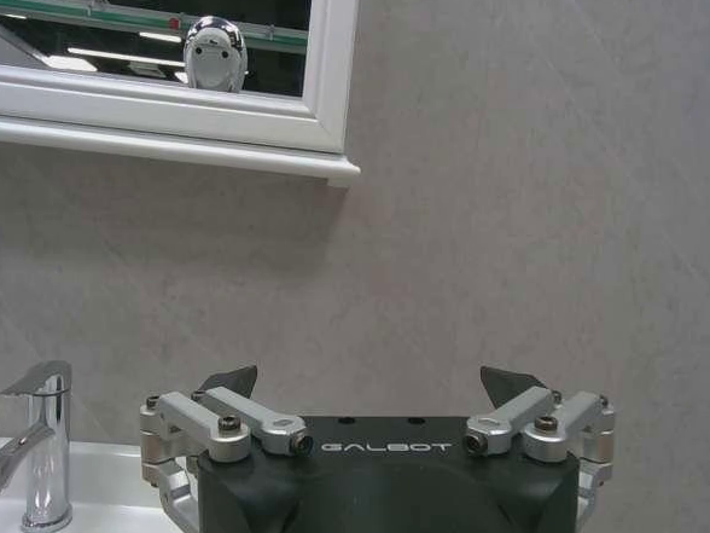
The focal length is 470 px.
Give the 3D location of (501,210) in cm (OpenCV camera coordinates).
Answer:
(18.0, -6.8, 58.3)

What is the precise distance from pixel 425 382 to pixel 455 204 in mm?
227

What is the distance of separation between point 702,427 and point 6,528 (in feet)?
2.81

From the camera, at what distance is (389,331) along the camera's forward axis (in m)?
0.59

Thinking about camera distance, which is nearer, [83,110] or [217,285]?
[83,110]

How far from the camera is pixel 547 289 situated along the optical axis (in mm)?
598

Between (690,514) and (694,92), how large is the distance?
0.56 meters

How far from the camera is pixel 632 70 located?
0.57 m

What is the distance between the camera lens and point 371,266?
1.912 feet

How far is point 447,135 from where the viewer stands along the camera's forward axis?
1.865 ft

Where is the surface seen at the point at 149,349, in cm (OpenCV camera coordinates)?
(-25.5, 10.3, 57.8)

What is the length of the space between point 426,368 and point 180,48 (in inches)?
18.22

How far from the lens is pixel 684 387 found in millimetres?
623

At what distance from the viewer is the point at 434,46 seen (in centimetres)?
55.5

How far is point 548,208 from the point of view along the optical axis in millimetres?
586

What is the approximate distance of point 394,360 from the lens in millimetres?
598

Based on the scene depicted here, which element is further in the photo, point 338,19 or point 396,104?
point 396,104

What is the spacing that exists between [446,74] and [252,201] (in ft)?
0.90

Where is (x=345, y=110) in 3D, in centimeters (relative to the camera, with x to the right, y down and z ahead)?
(-0.9, -15.4, 46.5)

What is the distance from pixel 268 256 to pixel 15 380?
34.4 centimetres
